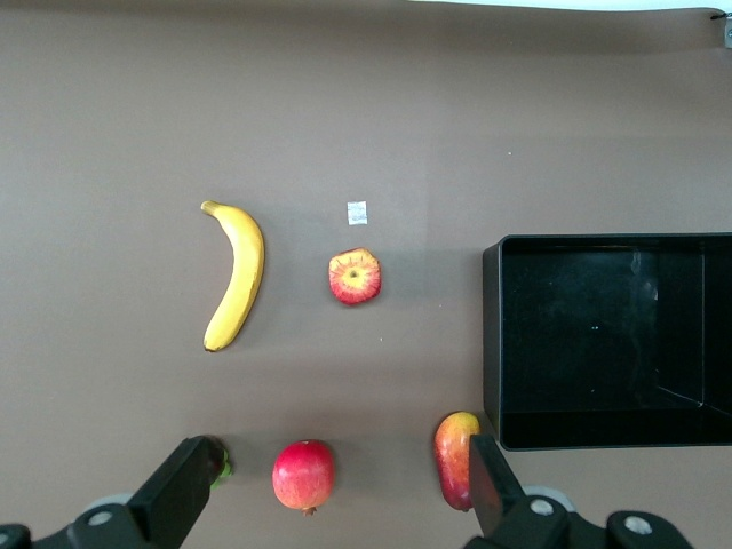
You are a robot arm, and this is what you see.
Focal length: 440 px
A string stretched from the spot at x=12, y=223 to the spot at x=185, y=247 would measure 22.7 centimetres.
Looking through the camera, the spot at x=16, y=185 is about 57.0 centimetres away.
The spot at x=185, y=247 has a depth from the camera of 57.8 centimetres.
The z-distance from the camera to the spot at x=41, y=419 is 57.7 centimetres.
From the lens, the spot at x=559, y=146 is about 58.4 centimetres away.
